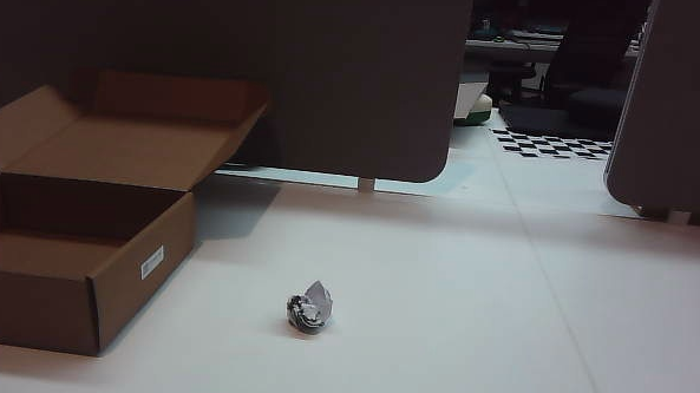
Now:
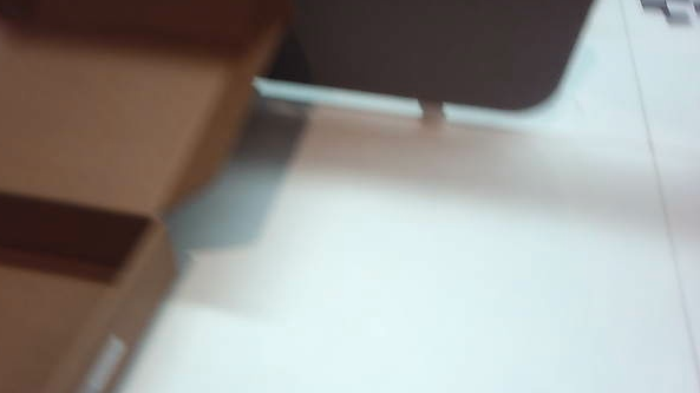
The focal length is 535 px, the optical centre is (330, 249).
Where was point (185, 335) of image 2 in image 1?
[202, 273]
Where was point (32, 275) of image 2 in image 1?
[86, 246]
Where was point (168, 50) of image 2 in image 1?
[190, 128]
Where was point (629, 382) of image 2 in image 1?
[506, 293]
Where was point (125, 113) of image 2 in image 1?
[163, 153]
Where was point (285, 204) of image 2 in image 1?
[267, 222]
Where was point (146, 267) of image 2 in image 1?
[184, 213]
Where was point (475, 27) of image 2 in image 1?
[390, 122]
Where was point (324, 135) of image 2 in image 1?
[292, 194]
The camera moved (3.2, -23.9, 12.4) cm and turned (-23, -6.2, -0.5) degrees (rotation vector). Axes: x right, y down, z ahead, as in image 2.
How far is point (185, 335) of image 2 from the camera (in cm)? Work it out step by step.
In image 1: (202, 273)
Lens distortion: small
Corrected for the turn = (202, 273) rotated by (23, 6.2, 0.5) degrees = (257, 50)
Disparity in y = 50 - 335 = -285 px
Pixels from centre = 50 - 249 = -199 px
Depth = (focal length * move down - pixels from centre * move ahead) / disparity = (535 * (-23.9) - (-199) * 12.4) / (-285) = (-12786.5 - (-2467.6)) / (-285) = -10318.9 / (-285) = 36.2 cm
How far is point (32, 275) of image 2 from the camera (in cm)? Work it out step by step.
In image 1: (86, 246)
Lens distortion: small
Corrected for the turn = (86, 246) rotated by (23, 6.2, 0.5) degrees = (137, 21)
Disparity in y = 21 - 275 = -254 px
Pixels from centre = 21 - 249 = -228 px
Depth = (focal length * move down - pixels from centre * move ahead) / disparity = (535 * (-23.9) - (-228) * 12.4) / (-254) = (-12786.5 - (-2827.2)) / (-254) = -9959.3 / (-254) = 39.2 cm
